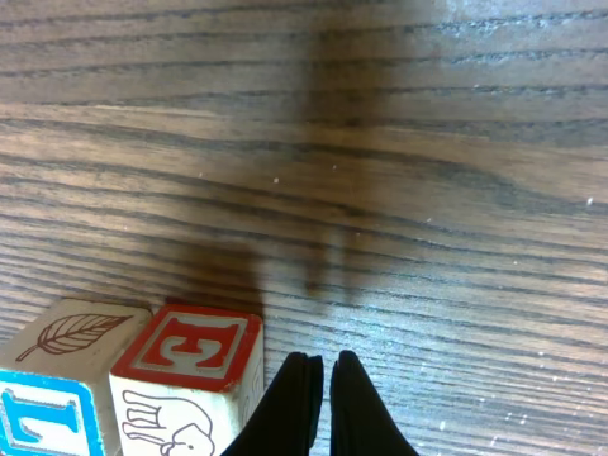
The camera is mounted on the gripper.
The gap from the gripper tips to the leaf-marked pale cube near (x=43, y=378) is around 6 cm.
